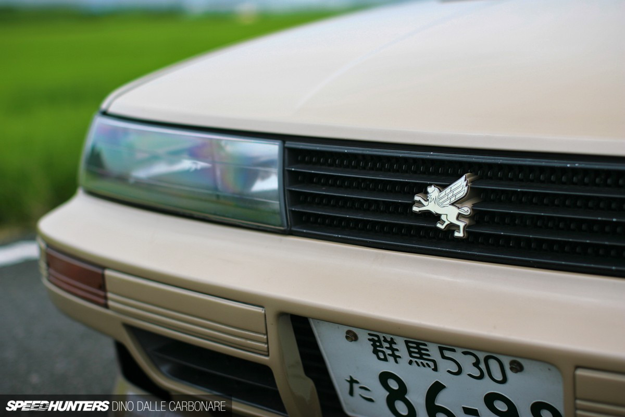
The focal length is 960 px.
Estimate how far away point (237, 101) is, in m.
1.458
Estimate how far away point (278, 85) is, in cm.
145.9
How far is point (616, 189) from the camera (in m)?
1.204
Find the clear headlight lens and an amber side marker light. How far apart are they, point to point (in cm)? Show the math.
Clear headlight lens: at (185, 172), depth: about 148.7 cm
Amber side marker light: at (76, 277), depth: about 153.8 cm
Offset across the image: about 24.6 cm
Depth offset = 153.8 - 148.7 = 5.1 cm
Total distance = sqrt(offset across the image^2 + depth offset^2) = sqrt(24.6^2 + 5.1^2) = 25.1 cm
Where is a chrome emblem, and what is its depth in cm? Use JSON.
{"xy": [447, 204], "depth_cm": 128.2}
